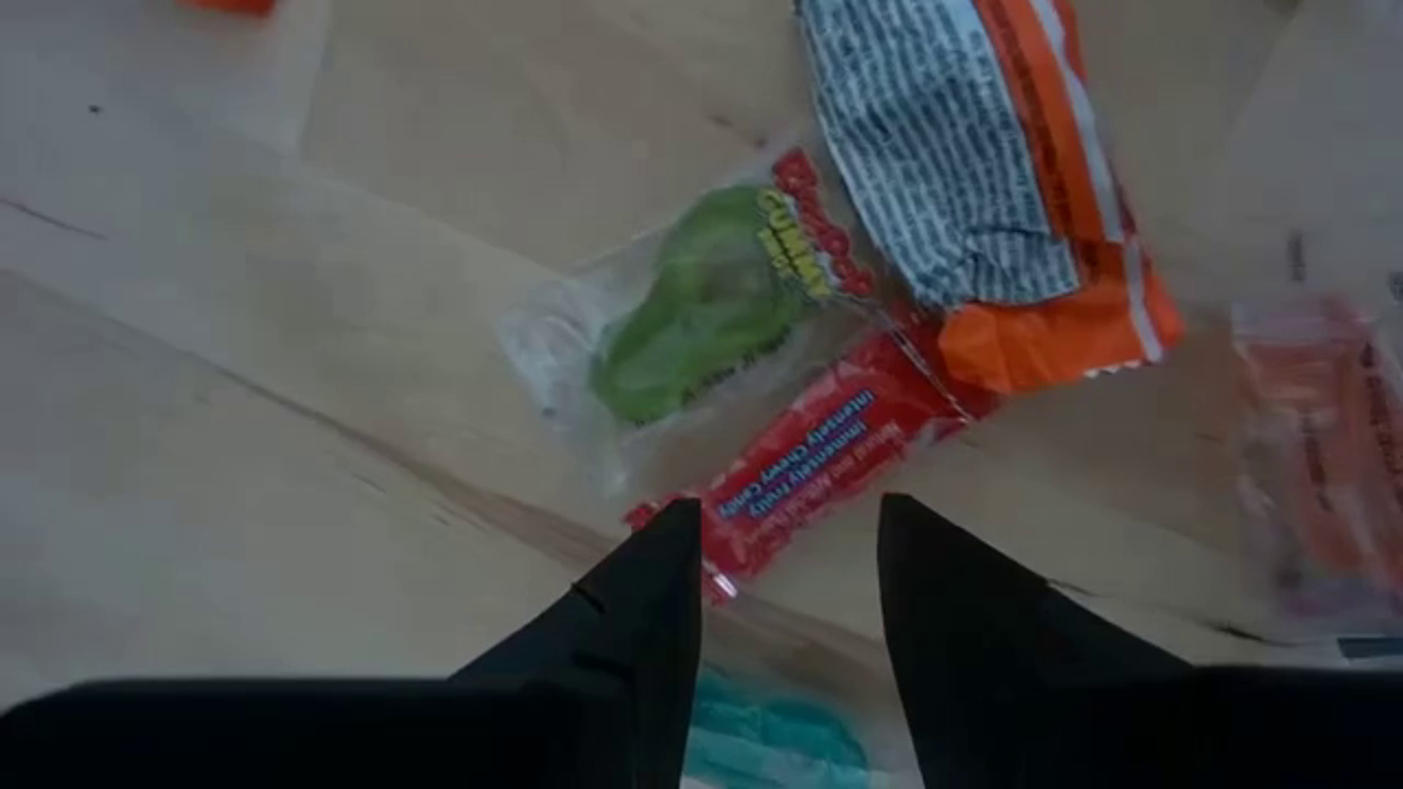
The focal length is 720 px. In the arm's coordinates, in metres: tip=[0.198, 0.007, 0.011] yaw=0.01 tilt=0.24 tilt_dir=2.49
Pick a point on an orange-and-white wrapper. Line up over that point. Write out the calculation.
Orange-and-white wrapper: pixel (987, 176)
Where the gripper would land: (785, 482)
Gap right in the image ≈ 0.029 m
Gap up in the image ≈ 0.051 m
Image right, in the arm's axes = (cos(yaw), sin(yaw)) = (cos(0.01), sin(0.01)) = (1.000, 0.010)
Image up, in the arm's axes = (-sin(yaw), cos(yaw)) = (-0.010, 1.000)
Move = gap right * image right + gap up * image up = 0.029 * (1.000, 0.010) + 0.051 * (-0.010, 1.000) = (0.028, 0.051) m
Target = tip + move = (0.198, 0.007) + (0.028, 0.051) = (0.226, 0.058) m
Length of the move = sqrt(0.028^2 + 0.051^2) = 0.058 m
Already lined up (within 0.02 m)? 0.058 >= 0.02, so no
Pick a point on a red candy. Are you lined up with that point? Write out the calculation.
Red candy: pixel (823, 448)
Where the gripper would land: (785, 482)
Gap right in the image ≈ 0.006 m
Gap up in the image ≈ 0.007 m
Image right, in the arm's axes = (cos(yaw), sin(yaw)) = (cos(0.01), sin(0.01)) = (1.000, 0.010)
Image up, in the arm's axes = (-sin(yaw), cos(yaw)) = (-0.010, 1.000)
Move = gap right * image right + gap up * image up = 0.006 * (1.000, 0.010) + 0.007 * (-0.010, 1.000) = (0.006, 0.007) m
Target = tip + move = (0.198, 0.007) + (0.006, 0.007) = (0.204, 0.014) m
Length of the move = sqrt(0.006^2 + 0.007^2) = 0.009 m
Lined up (within 0.02 m)? 0.009 < 0.02, so yes
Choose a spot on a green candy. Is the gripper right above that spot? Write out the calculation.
Green candy: pixel (702, 310)
Where the gripper would land: (785, 482)
Gap right in the image ≈ -0.016 m
Gap up in the image ≈ 0.029 m
Image right, in the arm's axes = (cos(yaw), sin(yaw)) = (cos(0.01), sin(0.01)) = (1.000, 0.010)
Image up, in the arm's axes = (-sin(yaw), cos(yaw)) = (-0.010, 1.000)
Move = gap right * image right + gap up * image up = -0.016 * (1.000, 0.010) + 0.029 * (-0.010, 1.000) = (-0.016, 0.029) m
Target = tip + move = (0.198, 0.007) + (-0.016, 0.029) = (0.182, 0.036) m
Length of the move = sqrt((-0.016)^2 + 0.029^2) = 0.033 m
Lined up (within 0.02 m)? 0.033 >= 0.02, so no
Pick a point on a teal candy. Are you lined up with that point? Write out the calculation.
Teal candy: pixel (757, 735)
Where the gripper would land: (785, 482)
Gap right in the image ≈ -0.003 m
Gap up in the image ≈ -0.047 m
Image right, in the arm's axes = (cos(yaw), sin(yaw)) = (cos(0.01), sin(0.01)) = (1.000, 0.010)
Image up, in the arm's axes = (-sin(yaw), cos(yaw)) = (-0.010, 1.000)
Move = gap right * image right + gap up * image up = -0.003 * (1.000, 0.010) + (-0.047) * (-0.010, 1.000) = (-0.003, -0.047) m
Target = tip + move = (0.198, 0.007) + (-0.003, -0.047) = (0.195, -0.040) m
Length of the move = sqrt((-0.003)^2 + (-0.047)^2) = 0.047 m
Lined up (within 0.02 m)? 0.047 >= 0.02, so no
